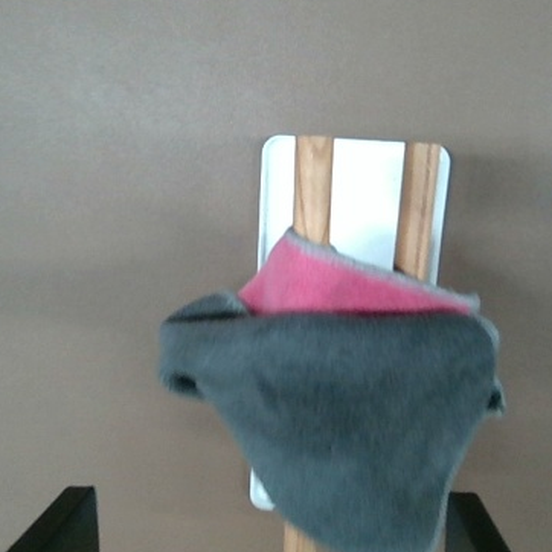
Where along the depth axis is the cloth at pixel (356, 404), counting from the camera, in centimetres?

The camera is 22.8 centimetres from the cloth at pixel (356, 404).

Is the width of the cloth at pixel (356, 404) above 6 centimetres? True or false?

True.

